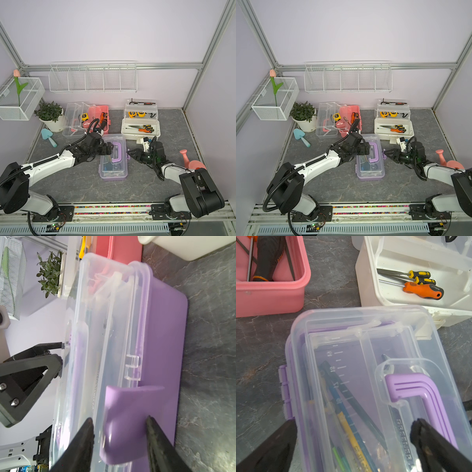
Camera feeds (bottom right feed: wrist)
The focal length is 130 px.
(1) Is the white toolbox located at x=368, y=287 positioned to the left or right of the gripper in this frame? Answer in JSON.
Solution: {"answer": "right"}
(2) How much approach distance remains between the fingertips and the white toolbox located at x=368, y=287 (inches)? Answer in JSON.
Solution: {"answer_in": 7.4}
